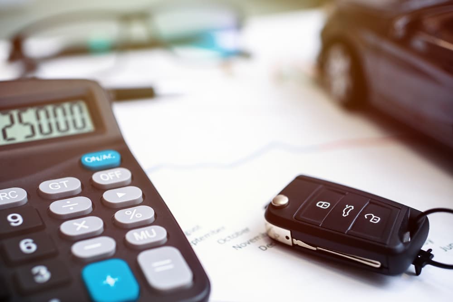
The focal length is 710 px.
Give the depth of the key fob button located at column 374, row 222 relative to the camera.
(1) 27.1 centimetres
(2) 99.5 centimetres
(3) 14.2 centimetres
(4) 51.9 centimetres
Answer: (1) 27.1 centimetres
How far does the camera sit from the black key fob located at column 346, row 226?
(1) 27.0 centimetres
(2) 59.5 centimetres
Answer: (1) 27.0 centimetres
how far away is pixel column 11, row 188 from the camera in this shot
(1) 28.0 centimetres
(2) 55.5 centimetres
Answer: (1) 28.0 centimetres
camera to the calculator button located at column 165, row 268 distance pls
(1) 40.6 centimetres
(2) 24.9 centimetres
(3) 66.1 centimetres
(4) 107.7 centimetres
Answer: (2) 24.9 centimetres
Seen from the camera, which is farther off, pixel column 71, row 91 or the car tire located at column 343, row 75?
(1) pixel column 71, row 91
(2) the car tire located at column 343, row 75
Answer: (2) the car tire located at column 343, row 75
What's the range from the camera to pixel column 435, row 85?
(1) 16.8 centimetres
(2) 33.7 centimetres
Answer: (2) 33.7 centimetres
